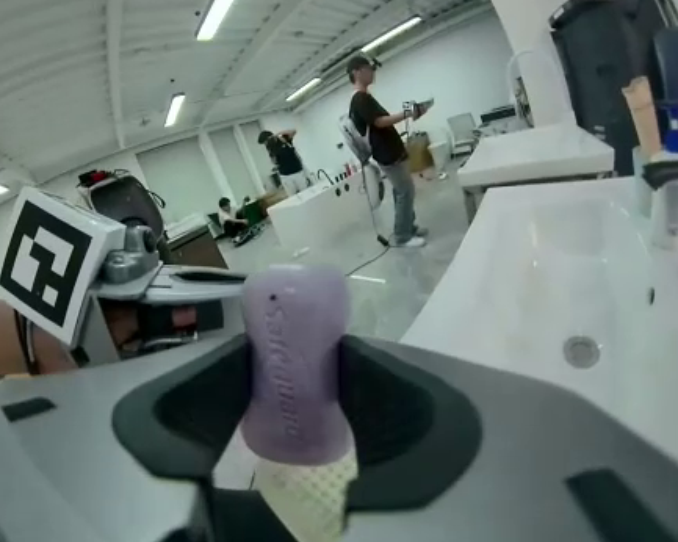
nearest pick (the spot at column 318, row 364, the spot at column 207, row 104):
The spot at column 318, row 364.
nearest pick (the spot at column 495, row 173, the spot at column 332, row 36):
The spot at column 495, row 173.
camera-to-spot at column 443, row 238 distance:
1.96 m.
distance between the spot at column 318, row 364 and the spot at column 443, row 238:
2.08 m.
